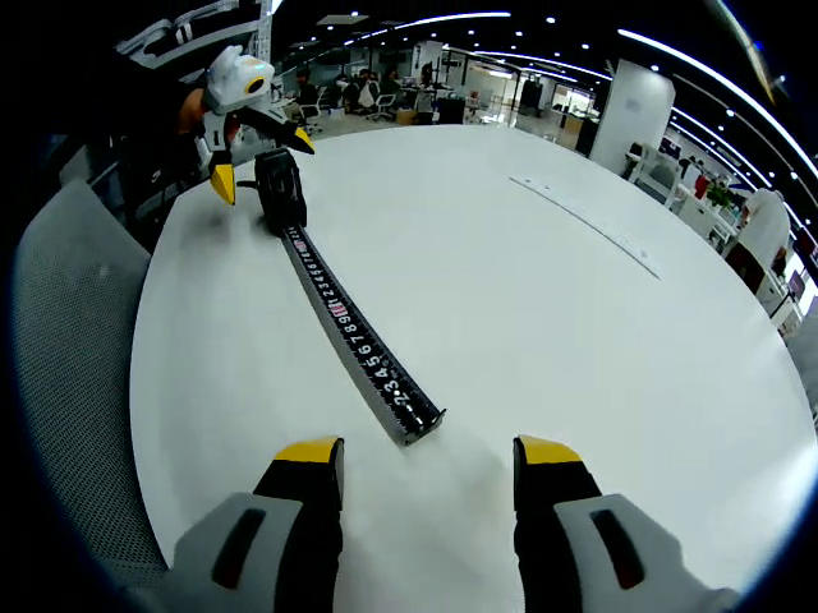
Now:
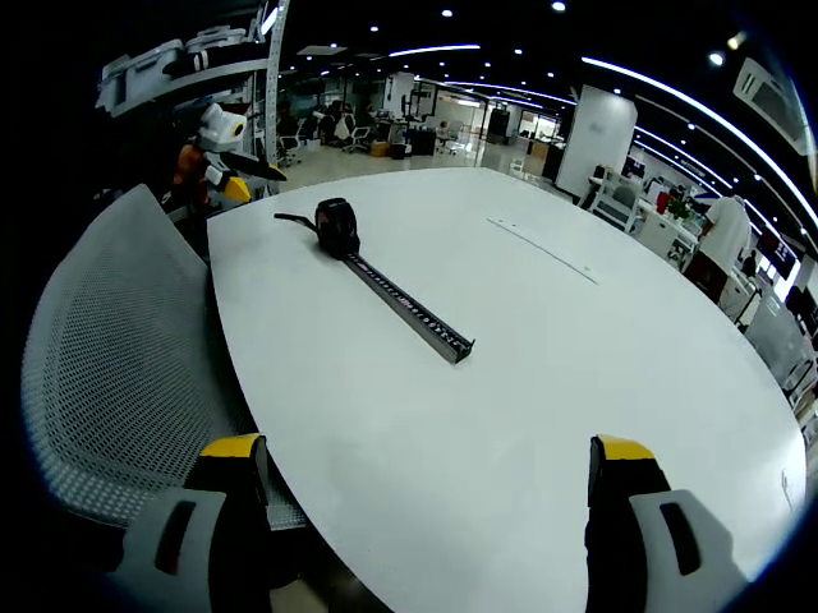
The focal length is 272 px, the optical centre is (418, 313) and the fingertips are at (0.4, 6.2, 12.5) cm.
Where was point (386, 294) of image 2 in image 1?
[318, 290]
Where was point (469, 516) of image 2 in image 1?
out of view
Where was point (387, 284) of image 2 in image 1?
[324, 275]
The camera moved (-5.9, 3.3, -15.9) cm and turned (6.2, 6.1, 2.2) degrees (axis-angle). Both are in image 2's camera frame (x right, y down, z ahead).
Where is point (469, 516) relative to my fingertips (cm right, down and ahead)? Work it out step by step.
Match in image 1: out of view, so can't triangulate
Depth ~ 17.3 cm
Right of the camera ~ 4.2 cm
Down from the camera ~ 16.6 cm
Offset = (right, down, depth) - fingertips = (4.2, 16.6, 17.3) - (0.4, 6.2, 12.5) = (3.8, 10.4, 4.8) cm
Would closing now pinch that exact spot? no
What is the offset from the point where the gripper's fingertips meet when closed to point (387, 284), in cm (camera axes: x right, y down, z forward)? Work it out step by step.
Match in image 1: (324, 275)
Lens distortion: small
Without the rotation = (324, 275) rotated by (-6.2, -6.1, -2.2) degrees = (290, 308)
Shift in x = 290 - 387 = -97 px
Pixels from centre = 290 - 418 = -128 px
Depth = (focal length * move right - pixels from centre * move ahead) / shift = (272 * (-5.9) - (-128) * (-15.9)) / (-97) = (-1604.8 - 2035.2) / (-97) = -3640 / (-97) = 37.5 cm
Right of the camera = (x - centre x) * depth / focal length = (387 - 418) * 37.5 / 272 = -4.3 cm
Down from the camera = (y - centre y) * depth / focal length = (284 - 313) * 37.5 / 272 = -4.0 cm
Offset = (right, down, depth) - fingertips = (-4.3, -4.0, 37.5) - (0.4, 6.2, 12.5) = (-4.7, -10.2, 25.0) cm
Would closing now pinch that exact spot? no
